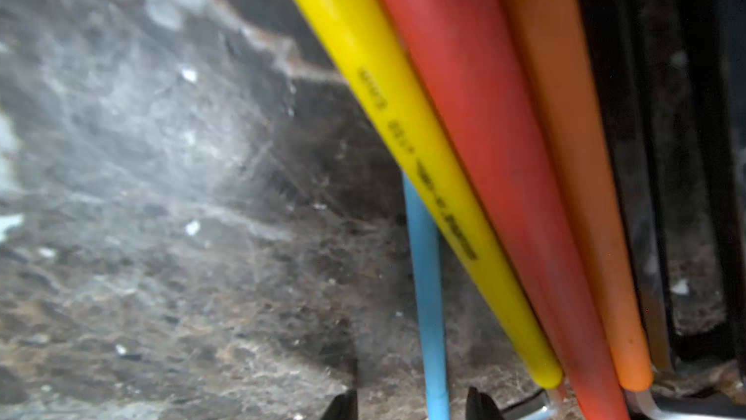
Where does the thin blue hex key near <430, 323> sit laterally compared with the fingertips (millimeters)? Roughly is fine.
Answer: 5 mm right
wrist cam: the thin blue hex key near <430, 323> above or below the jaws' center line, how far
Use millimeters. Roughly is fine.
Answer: 26 mm up
